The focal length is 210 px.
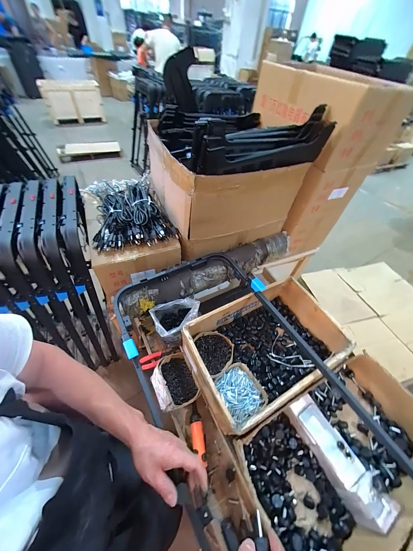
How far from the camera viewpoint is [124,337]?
602mm

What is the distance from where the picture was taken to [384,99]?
26.62 inches

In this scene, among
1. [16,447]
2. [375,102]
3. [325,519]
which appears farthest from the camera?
[375,102]

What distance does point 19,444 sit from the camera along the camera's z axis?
24.3 centimetres

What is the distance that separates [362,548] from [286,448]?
227mm

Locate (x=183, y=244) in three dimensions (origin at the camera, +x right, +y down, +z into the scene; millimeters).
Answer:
(-94, -130, 860)

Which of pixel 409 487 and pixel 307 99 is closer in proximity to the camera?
pixel 409 487

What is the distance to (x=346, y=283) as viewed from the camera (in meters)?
1.836

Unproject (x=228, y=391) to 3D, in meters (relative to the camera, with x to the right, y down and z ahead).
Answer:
(0.073, 0.382, 0.682)

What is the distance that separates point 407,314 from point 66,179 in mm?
2466

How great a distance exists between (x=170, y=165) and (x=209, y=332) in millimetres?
639

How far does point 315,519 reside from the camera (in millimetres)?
554

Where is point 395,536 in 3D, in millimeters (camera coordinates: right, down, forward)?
(439, 605, 479)

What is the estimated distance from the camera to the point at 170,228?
0.844 m

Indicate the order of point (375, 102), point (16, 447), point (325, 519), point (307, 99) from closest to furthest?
1. point (16, 447)
2. point (325, 519)
3. point (375, 102)
4. point (307, 99)

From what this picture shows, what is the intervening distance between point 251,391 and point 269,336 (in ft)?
0.841

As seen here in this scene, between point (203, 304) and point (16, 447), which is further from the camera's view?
point (203, 304)

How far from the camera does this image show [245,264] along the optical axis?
0.909 metres

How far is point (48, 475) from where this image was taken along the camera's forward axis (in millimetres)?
264

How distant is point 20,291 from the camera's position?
705 millimetres

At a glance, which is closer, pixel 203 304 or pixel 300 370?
pixel 300 370

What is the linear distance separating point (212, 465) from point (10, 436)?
0.630 m

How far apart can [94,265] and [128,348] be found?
34.6cm
